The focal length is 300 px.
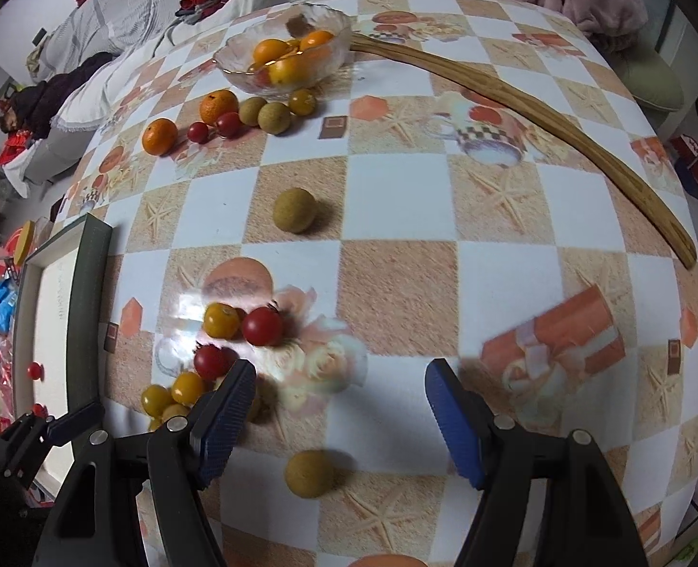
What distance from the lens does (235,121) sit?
0.668 feet

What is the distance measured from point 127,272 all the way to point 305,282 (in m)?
0.167

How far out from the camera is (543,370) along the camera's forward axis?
130 mm

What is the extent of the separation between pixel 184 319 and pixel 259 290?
2.39 inches

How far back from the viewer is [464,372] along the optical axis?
138 millimetres

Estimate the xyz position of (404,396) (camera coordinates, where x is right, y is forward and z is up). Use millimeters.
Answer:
(28, 141, -57)

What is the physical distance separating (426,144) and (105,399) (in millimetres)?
323

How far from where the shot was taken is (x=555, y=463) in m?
0.059

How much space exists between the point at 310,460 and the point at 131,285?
196 millimetres

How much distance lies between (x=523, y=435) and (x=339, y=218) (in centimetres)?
14.8

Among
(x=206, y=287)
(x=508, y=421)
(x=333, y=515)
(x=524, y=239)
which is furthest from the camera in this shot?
(x=206, y=287)

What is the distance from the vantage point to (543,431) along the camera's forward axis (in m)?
0.120

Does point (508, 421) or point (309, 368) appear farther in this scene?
point (309, 368)

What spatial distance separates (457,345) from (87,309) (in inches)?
11.07

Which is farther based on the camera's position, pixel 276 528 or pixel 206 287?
pixel 206 287

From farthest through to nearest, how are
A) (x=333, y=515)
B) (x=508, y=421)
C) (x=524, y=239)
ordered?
(x=524, y=239) → (x=333, y=515) → (x=508, y=421)

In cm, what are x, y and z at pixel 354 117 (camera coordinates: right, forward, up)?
(0.5, 19.7, 12.5)

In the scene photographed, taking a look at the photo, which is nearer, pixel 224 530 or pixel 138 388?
pixel 224 530

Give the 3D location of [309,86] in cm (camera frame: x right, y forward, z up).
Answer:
(-3.2, 20.6, 16.6)

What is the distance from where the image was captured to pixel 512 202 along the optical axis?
158 millimetres

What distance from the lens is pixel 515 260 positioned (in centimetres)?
14.9

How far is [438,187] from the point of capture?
0.169 meters

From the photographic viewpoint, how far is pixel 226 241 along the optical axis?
18.6 centimetres
